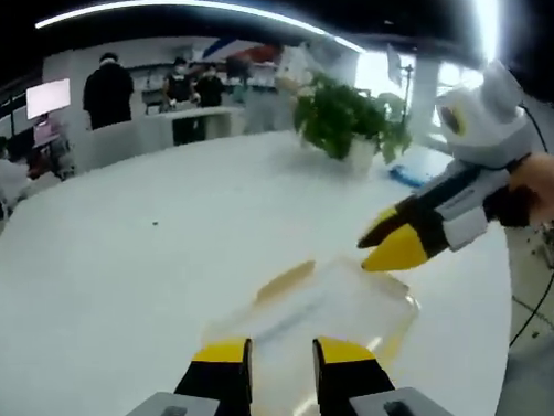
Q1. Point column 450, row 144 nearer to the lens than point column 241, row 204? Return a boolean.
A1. True

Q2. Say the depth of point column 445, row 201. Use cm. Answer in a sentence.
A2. The depth of point column 445, row 201 is 15.9cm.

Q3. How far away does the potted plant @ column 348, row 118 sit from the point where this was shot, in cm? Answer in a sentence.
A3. In this image, the depth of the potted plant @ column 348, row 118 is roughly 57.7cm.

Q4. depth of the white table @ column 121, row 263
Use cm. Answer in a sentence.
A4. From where the picture was taken, the white table @ column 121, row 263 is about 29.5cm away.

